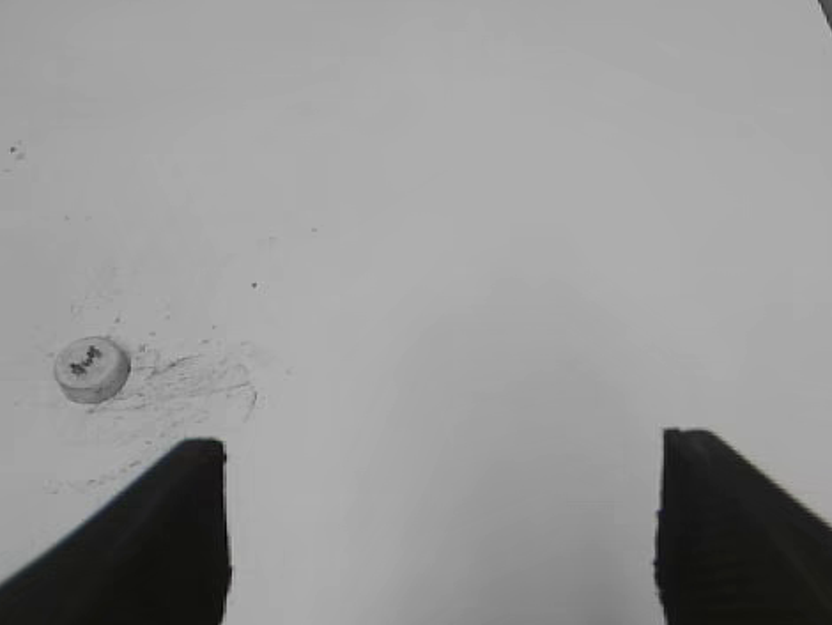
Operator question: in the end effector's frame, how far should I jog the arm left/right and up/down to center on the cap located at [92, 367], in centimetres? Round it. 15 centimeters left / 10 centimeters down
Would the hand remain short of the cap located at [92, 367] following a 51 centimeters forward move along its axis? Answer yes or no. no
